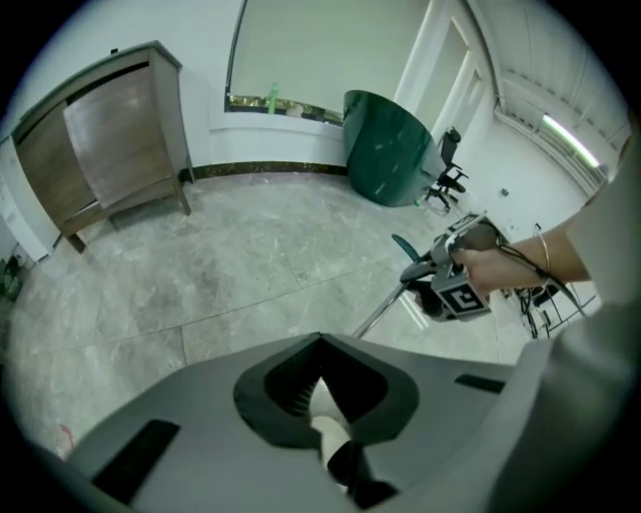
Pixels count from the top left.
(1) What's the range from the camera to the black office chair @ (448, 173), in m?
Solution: 1.555 m, roughly.
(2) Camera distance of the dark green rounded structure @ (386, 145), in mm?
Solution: Depth: 781 mm.
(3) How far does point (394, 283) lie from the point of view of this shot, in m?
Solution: The depth is 0.658 m.
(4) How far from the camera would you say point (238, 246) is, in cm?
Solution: Depth: 58.0 cm.
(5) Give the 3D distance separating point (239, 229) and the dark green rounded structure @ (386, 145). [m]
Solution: 0.991 m or so.
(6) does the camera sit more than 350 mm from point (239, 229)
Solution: yep
